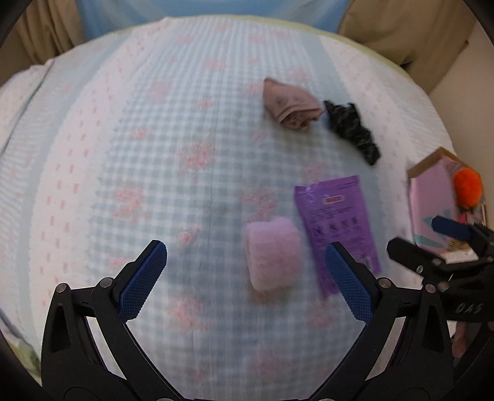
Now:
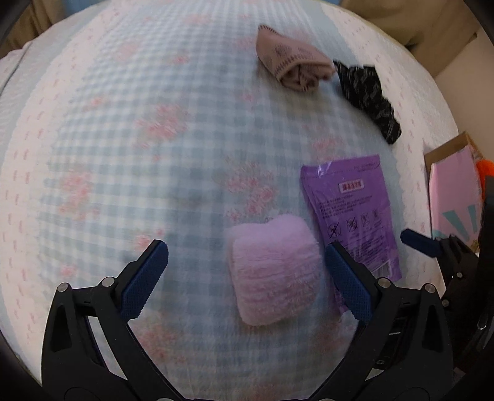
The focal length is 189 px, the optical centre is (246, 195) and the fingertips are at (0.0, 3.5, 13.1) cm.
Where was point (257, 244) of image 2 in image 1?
[264, 238]
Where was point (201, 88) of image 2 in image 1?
[224, 130]
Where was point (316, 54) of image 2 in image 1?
[307, 101]
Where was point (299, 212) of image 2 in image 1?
[293, 218]
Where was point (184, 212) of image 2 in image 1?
[215, 217]
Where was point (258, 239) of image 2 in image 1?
[264, 233]
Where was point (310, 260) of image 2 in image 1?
[300, 252]
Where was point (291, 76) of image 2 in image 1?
[289, 119]
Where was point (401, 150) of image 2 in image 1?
[383, 169]
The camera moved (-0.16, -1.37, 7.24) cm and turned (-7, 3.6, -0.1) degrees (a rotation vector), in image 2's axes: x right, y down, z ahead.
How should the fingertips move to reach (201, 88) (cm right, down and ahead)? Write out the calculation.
Match in image 1: (224, 130)
Lens distortion: too large to triangulate
Depth by eye: about 16.6 cm
Right of the camera: about -4.6 cm
Down from the camera: about -10.9 cm
Offset = (right, down, depth) - fingertips = (-4.6, -10.9, 16.6) - (0.0, 3.5, 13.1) = (-4.6, -14.4, 3.5) cm
Would closing now pinch that exact spot? no
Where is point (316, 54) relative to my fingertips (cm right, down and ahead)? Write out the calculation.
Match in image 1: (307, 101)
Lens distortion: too large to triangulate
Depth by eye: about 15.3 cm
Right of the camera: about 7.5 cm
Down from the camera: about -15.4 cm
Offset = (right, down, depth) - fingertips = (7.5, -15.4, 15.3) - (0.0, 3.5, 13.1) = (7.5, -18.9, 2.2) cm
Would closing now pinch that exact spot? no
